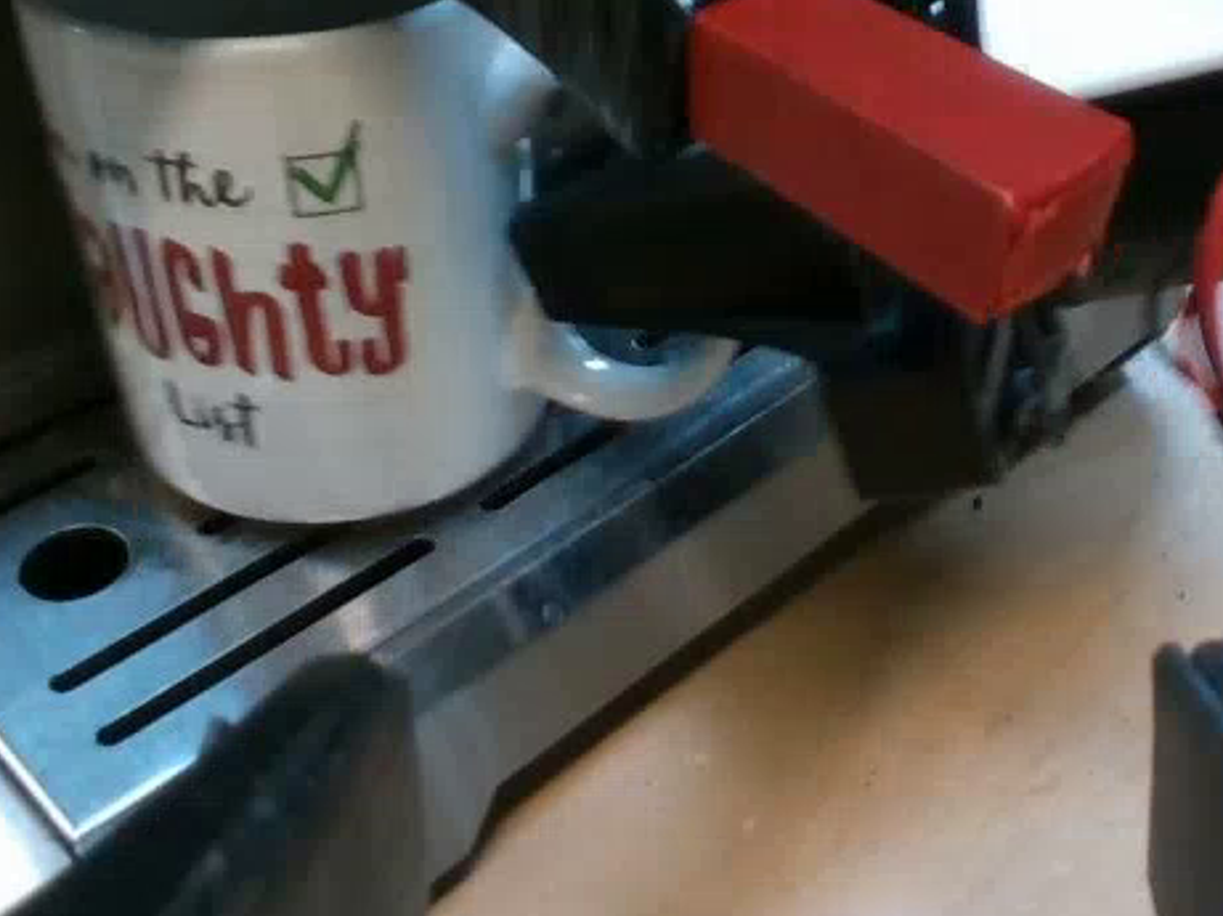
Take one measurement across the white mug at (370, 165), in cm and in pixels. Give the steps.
Physical size ≈ 8.1 cm
Edge pixels: (89, 269), (547, 100)
Size in the image = sqrt((547 - 89)^2 + (269 - 100)^2) = 488 px
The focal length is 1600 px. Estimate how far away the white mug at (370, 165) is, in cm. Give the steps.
Distance = focal length * physical size / size in the image = 1600 * 8.1 / 488 = 26.6 cm
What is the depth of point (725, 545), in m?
0.328
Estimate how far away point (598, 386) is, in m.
0.300
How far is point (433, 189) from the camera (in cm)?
26.7
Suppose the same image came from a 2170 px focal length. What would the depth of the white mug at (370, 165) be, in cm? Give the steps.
Distance = focal length * physical size / size in the image = 2170 * 8.1 / 488 = 36.0 cm
